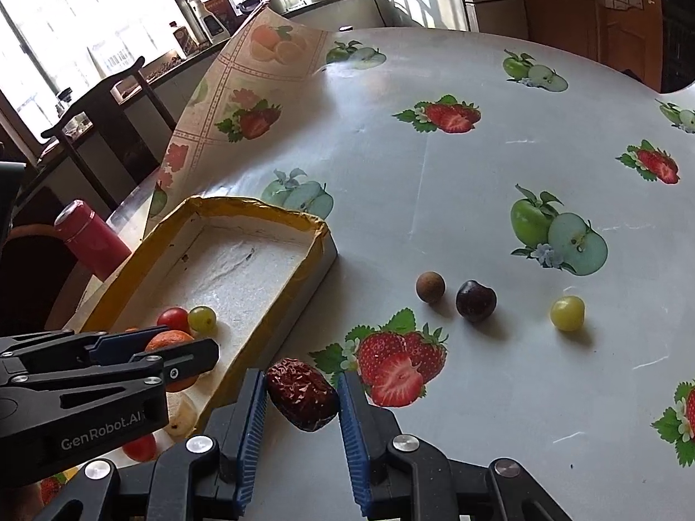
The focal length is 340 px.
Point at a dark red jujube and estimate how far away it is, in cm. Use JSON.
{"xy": [302, 401], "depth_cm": 11.2}
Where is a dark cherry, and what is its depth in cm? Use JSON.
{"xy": [475, 301], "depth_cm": 20.7}
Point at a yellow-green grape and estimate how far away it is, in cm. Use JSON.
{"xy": [567, 313], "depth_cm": 17.5}
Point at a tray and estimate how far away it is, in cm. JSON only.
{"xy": [290, 309], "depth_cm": 25.7}
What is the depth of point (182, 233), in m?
0.372
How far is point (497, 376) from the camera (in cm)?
19.0
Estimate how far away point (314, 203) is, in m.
0.332
